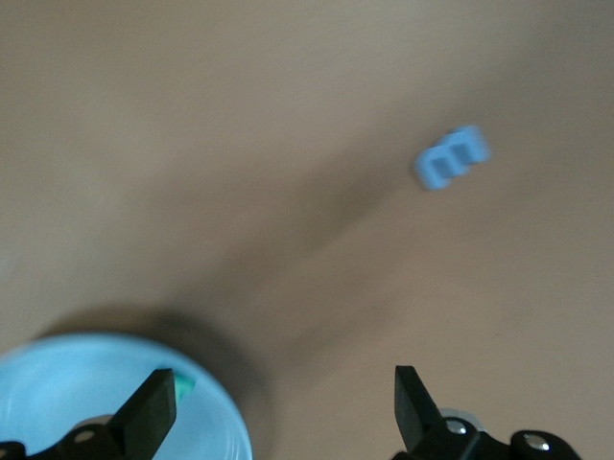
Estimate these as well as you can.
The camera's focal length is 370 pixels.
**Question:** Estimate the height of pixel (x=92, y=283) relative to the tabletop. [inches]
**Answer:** 0.0 in

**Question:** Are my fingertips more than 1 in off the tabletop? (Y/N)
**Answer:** Y

